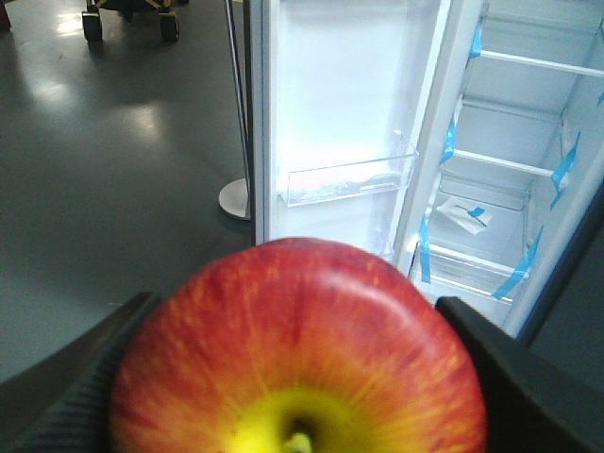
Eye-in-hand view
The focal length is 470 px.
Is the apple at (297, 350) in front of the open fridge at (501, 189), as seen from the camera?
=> Yep.
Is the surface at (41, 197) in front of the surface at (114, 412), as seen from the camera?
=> Nope.
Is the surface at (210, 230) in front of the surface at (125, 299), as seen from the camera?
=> Nope.
